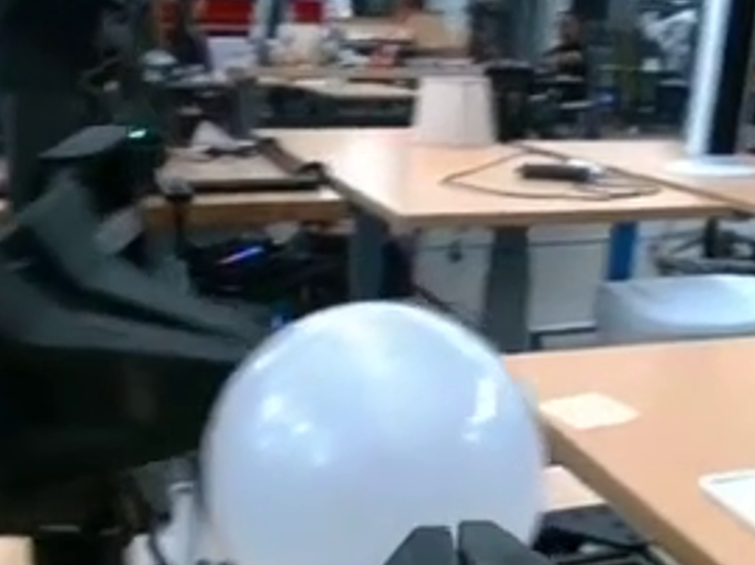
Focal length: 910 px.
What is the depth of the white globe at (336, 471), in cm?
13.9
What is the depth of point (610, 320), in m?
2.03
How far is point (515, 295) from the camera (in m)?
2.09
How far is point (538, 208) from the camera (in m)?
1.90
